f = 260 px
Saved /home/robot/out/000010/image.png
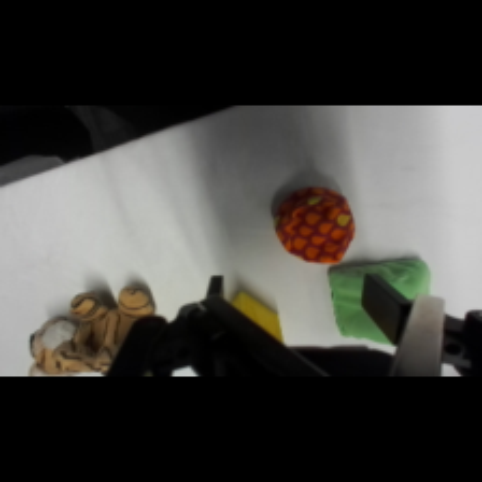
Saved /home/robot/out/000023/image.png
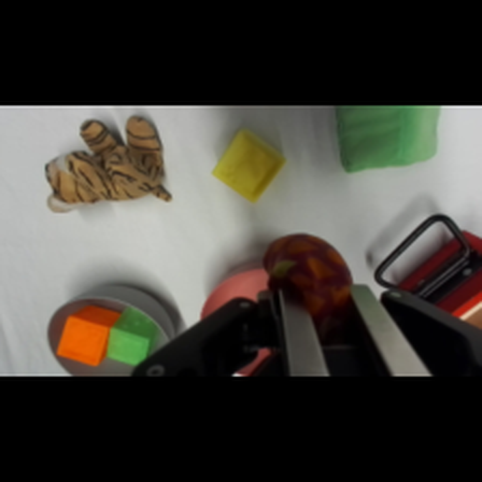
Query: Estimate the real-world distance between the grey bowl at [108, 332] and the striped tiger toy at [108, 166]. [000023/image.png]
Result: 22.8 cm
